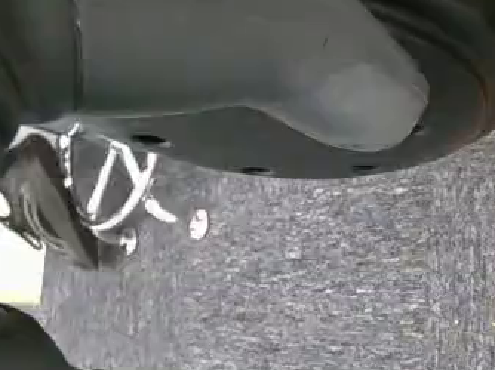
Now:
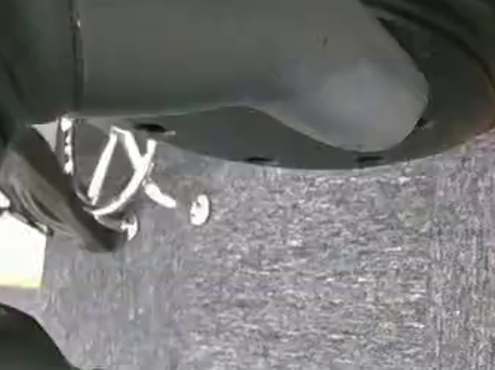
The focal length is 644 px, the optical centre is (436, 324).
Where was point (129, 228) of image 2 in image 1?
[128, 243]
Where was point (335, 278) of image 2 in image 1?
[334, 290]
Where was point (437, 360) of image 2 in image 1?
[436, 369]
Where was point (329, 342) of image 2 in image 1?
[328, 354]
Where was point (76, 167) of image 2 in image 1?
[75, 183]
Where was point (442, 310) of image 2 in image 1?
[440, 319]
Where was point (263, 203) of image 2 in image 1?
[261, 216]
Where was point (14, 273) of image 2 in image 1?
[15, 291]
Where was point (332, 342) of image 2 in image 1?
[331, 354]
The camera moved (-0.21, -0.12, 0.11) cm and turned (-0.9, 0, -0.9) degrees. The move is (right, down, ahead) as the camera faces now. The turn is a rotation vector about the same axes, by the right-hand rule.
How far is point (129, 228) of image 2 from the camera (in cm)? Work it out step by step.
Same point in image 1: (128, 243)
Lens distortion: small
Without the rotation = (128, 243) rotated by (0.9, 0, 0.9) degrees = (129, 228)
Disparity in x = 129 − 129 = 0 px, too small to triangulate
Depth by eye ≈ 117.6 cm
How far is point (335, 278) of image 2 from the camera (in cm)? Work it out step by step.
Same point in image 1: (334, 290)
Lens distortion: small
Without the rotation = (334, 290) rotated by (0.9, 0, 0.9) degrees = (335, 278)
Disparity in x = 335 − 335 = 0 px, too small to triangulate
Depth by eye ≈ 86.9 cm
